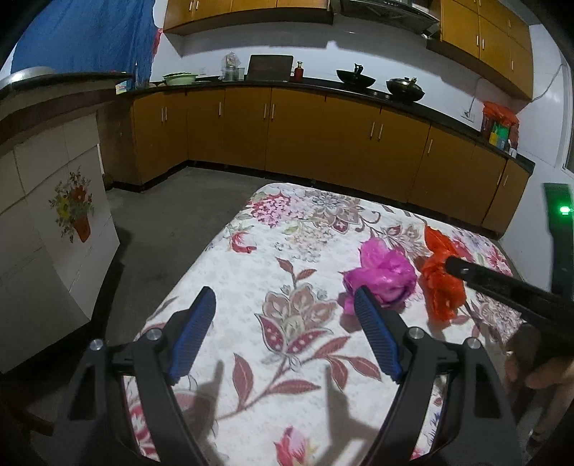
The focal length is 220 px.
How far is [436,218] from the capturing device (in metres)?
1.52

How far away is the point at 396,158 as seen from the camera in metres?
1.35

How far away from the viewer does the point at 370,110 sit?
3.994ft

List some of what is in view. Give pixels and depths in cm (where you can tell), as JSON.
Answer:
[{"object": "pale tiled counter", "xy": [53, 200]}, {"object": "black countertop", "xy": [250, 85], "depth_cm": 131.0}]

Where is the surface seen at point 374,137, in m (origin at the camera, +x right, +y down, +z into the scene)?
(0.605, -0.664, 1.314)

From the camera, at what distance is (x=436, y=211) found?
146.3 centimetres

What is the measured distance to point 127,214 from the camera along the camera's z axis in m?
1.15

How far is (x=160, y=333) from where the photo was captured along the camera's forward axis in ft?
0.22

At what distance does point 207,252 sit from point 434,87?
2.26 m

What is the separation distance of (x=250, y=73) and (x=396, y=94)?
4.294ft

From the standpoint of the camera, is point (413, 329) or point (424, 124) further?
point (424, 124)

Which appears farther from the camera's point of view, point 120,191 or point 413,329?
point 120,191

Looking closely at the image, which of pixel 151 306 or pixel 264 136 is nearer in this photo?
pixel 151 306

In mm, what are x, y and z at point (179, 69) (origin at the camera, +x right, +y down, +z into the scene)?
(-1211, -1884, 1765)

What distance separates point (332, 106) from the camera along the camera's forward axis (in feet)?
4.19

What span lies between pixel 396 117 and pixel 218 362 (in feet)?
5.20

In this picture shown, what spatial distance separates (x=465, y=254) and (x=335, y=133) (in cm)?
130.4

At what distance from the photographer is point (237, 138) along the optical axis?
1.56 metres
